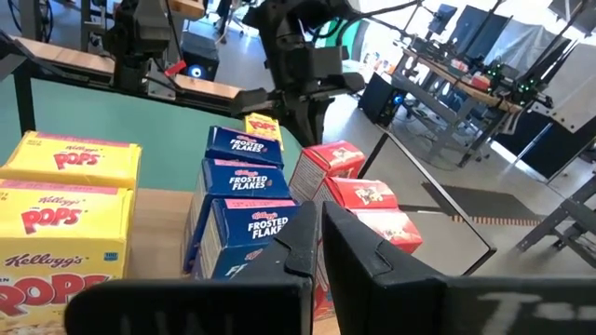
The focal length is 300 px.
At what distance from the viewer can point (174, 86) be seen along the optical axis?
62.1cm

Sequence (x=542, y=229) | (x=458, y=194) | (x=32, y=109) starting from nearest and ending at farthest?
(x=32, y=109) < (x=542, y=229) < (x=458, y=194)

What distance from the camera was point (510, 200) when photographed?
3.03 meters

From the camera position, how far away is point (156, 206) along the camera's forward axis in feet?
1.13

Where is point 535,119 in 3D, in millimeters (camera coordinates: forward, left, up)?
(4028, -3223, 612)

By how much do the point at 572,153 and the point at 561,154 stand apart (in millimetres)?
107

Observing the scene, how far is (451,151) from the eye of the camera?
347.7 centimetres

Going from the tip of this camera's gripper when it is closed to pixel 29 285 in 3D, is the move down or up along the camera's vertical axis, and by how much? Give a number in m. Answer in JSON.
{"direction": "down", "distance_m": 0.047}

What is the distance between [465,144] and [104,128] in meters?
3.73

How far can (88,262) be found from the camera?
167 mm

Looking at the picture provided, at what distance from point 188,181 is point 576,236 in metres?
3.24

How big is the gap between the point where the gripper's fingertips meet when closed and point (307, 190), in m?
0.21

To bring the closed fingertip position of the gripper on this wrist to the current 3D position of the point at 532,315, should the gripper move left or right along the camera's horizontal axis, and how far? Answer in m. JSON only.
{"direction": "right", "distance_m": 0.018}

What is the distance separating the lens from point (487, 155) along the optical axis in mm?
3821

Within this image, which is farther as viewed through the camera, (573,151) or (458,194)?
(573,151)

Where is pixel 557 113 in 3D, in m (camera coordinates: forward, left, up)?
(3.723, -3.258, 0.635)

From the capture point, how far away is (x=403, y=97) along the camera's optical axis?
330.1 cm

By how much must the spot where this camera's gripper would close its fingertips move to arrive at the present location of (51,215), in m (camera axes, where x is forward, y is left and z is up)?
(0.047, 0.137, -0.008)

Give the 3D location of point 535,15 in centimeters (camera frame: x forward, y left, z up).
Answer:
(378.7, -304.2, 189.3)

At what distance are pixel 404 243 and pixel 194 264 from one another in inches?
7.10

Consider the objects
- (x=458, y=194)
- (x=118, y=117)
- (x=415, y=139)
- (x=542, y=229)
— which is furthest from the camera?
(x=415, y=139)

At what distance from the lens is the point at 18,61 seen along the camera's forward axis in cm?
24.0

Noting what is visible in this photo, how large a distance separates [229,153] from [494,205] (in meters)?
3.21

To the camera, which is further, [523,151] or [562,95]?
[523,151]

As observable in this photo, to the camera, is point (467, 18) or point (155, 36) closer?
point (155, 36)

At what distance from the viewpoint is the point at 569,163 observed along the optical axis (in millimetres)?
3809

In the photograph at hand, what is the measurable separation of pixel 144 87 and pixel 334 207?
0.58 metres
